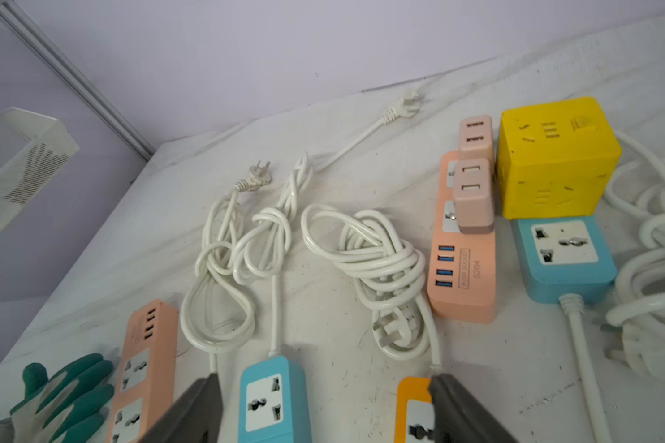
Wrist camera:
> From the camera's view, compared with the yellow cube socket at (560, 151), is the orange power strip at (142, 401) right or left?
Left
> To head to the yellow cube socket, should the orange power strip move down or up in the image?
Up
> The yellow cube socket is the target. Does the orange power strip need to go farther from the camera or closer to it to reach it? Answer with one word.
Closer
